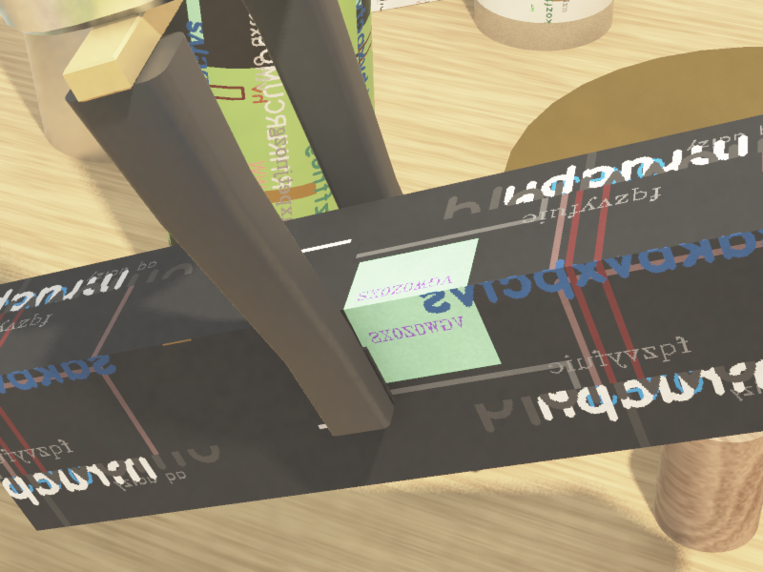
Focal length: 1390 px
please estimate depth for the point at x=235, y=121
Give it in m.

0.430

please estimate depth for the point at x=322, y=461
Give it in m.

0.301

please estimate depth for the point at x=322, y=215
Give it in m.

0.305

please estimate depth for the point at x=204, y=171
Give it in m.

0.227

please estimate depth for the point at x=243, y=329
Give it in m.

0.281

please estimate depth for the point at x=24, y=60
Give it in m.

0.681

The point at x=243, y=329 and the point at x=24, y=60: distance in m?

0.443

